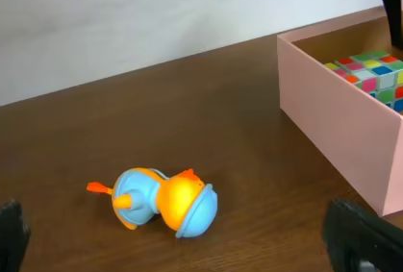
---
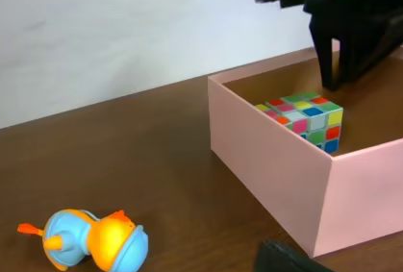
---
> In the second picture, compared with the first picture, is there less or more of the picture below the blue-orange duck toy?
less
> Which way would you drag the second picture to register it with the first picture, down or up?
up
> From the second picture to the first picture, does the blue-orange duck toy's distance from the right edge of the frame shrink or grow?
shrink
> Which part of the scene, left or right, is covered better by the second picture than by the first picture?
right
